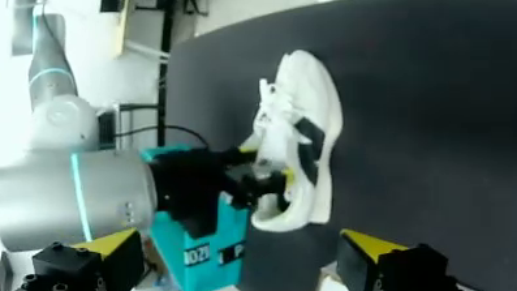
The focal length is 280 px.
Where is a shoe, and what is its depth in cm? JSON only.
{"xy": [297, 125], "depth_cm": 40.8}
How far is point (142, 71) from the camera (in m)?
3.102
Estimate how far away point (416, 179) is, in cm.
30.4
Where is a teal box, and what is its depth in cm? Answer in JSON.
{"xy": [205, 265], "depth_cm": 59.8}
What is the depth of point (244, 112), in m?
0.632
